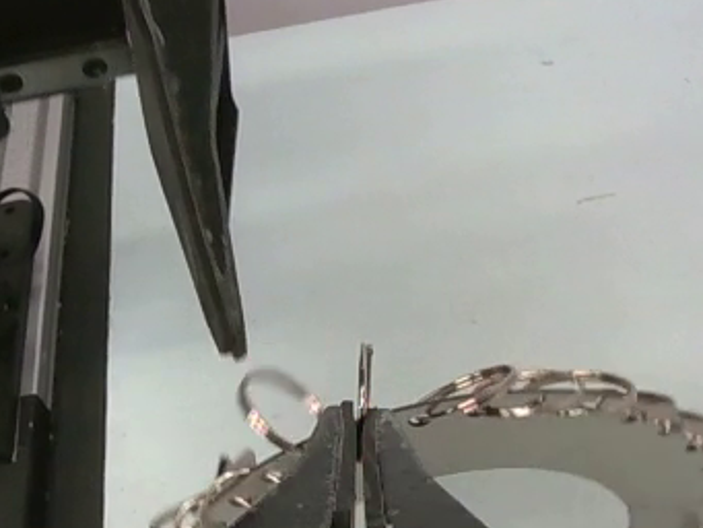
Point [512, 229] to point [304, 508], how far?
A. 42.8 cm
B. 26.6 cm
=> A. 42.8 cm
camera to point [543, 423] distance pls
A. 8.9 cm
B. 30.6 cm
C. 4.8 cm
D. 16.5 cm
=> D. 16.5 cm
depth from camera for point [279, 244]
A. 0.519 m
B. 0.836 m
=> A. 0.519 m
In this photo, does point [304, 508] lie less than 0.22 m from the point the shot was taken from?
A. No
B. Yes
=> B. Yes
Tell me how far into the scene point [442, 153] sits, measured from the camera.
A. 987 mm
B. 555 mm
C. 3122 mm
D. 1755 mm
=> B. 555 mm
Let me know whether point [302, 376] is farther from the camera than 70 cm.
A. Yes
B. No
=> B. No
